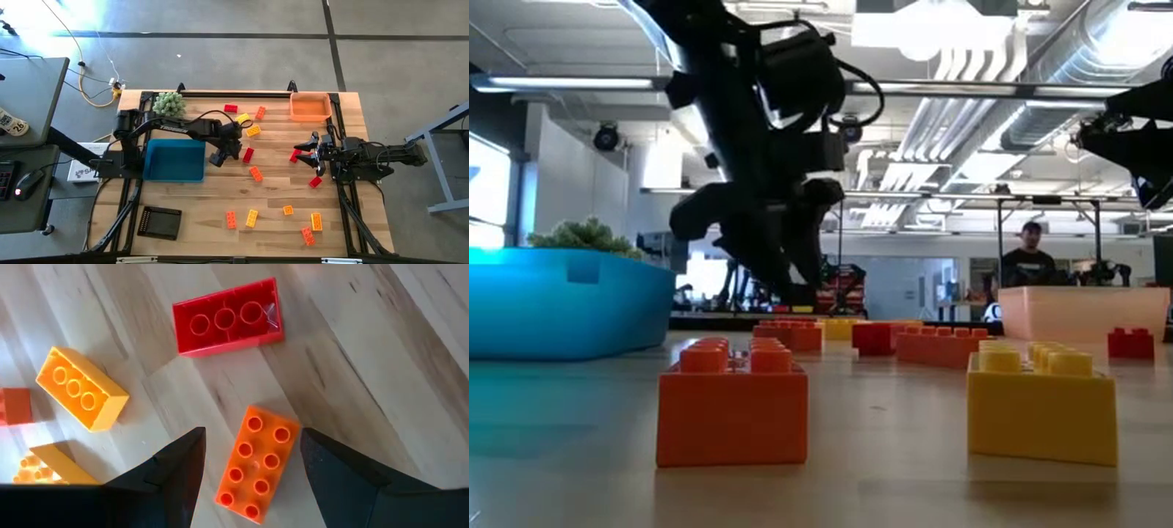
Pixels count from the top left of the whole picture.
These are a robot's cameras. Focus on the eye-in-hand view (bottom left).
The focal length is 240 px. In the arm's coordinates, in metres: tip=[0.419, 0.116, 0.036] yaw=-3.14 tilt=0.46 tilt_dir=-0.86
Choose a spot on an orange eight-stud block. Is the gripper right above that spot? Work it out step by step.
Orange eight-stud block: at (256, 462)
Going straight down, the gripper lands at: (267, 432)
Gap right in the picture ≈ -0.007 m
Gap up in the picture ≈ -0.017 m
Picture right, in the arm's axes = (cos(yaw), sin(yaw)) = (cos(-3.14), sin(-3.14)) = (-1.000, -0.002)
Picture up, in the arm's axes = (-sin(yaw), cos(yaw)) = (0.002, -1.000)
Move = gap right * picture right + gap up * picture up = -0.007 * (-1.000, -0.002) + (-0.017) * (0.002, -1.000) = (0.007, 0.017) m
New position = tip + move = (0.419, 0.116) + (0.007, 0.017) = (0.426, 0.133) m
Distance to move = sqrt(0.007^2 + 0.017^2) = 0.018 m
Lined up (within 0.02 m)? 0.018 < 0.02, so yes
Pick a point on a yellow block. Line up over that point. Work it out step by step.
Yellow block: at (80, 386)
Going straight down, the gripper lands at: (267, 432)
Gap right in the picture ≈ -0.133 m
Gap up in the picture ≈ 0.027 m
Picture right, in the arm's axes = (cos(yaw), sin(yaw)) = (cos(-3.14), sin(-3.14)) = (-1.000, -0.002)
Picture up, in the arm's axes = (-sin(yaw), cos(yaw)) = (0.002, -1.000)
Move = gap right * picture right + gap up * picture up = -0.133 * (-1.000, -0.002) + 0.027 * (0.002, -1.000) = (0.133, -0.027) m
New position = tip + move = (0.419, 0.116) + (0.133, -0.027) = (0.552, 0.089) m
Distance to move = sqrt(0.133^2 + (-0.027)^2) = 0.136 m
Lined up already (within 0.02 m)? 0.136 >= 0.02, so no
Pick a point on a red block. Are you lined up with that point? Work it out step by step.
Red block: at (228, 317)
Going straight down, the gripper lands at: (267, 432)
Gap right in the picture ≈ -0.023 m
Gap up in the picture ≈ 0.066 m
Picture right, in the arm's axes = (cos(yaw), sin(yaw)) = (cos(-3.14), sin(-3.14)) = (-1.000, -0.002)
Picture up, in the arm's axes = (-sin(yaw), cos(yaw)) = (0.002, -1.000)
Move = gap right * picture right + gap up * picture up = -0.023 * (-1.000, -0.002) + 0.066 * (0.002, -1.000) = (0.023, -0.066) m
New position = tip + move = (0.419, 0.116) + (0.023, -0.066) = (0.442, 0.050) m
Distance to move = sqrt(0.023^2 + (-0.066)^2) = 0.070 m
Lined up (within 0.02 m)? 0.070 >= 0.02, so no
